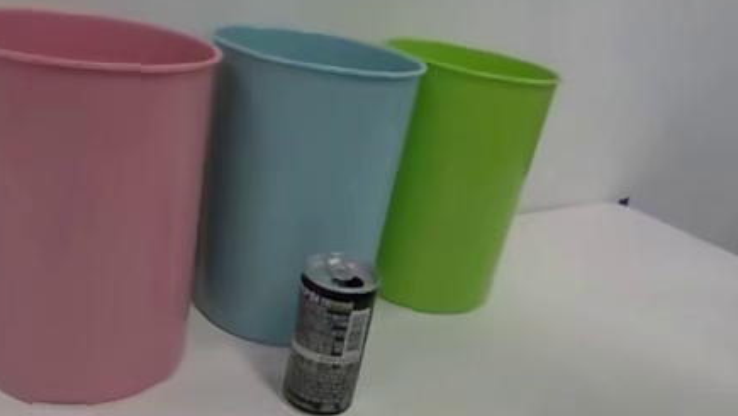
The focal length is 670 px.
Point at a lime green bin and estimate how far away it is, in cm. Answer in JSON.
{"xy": [464, 174], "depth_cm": 56.4}
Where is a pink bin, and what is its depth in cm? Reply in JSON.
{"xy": [70, 201], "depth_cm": 37.0}
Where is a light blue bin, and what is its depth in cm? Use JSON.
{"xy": [301, 182], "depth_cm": 47.5}
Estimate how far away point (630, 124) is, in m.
0.946
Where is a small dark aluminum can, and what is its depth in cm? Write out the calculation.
Pixel: (328, 337)
Edges: (317, 414), (343, 257)
Size in pixels = sqrt((343 - 317)**2 + (414 - 257)**2) = 159 px
True size ~ 11.0 cm
Depth = focal length * true size / size in pixels = 670 * 11.0 / 159 = 46.4 cm
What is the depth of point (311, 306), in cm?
43.1
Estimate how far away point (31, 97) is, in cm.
33.9
